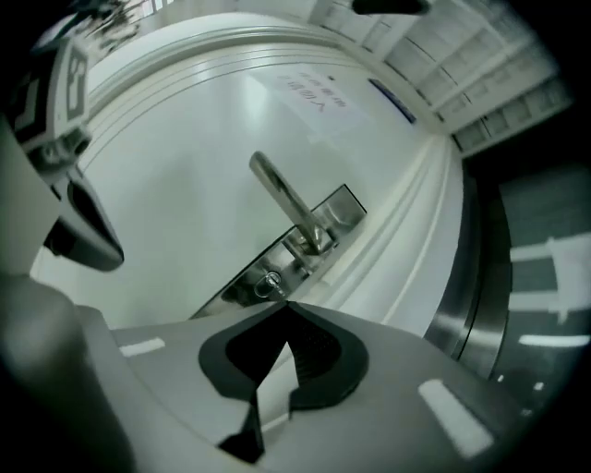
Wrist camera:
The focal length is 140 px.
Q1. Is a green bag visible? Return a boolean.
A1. false

Q2. Point (408, 238) — depth (cm)?
A2. 21.0 centimetres

Q3. Point to the door lock, then give the depth in cm.
A3. (236, 288), 16.9 centimetres

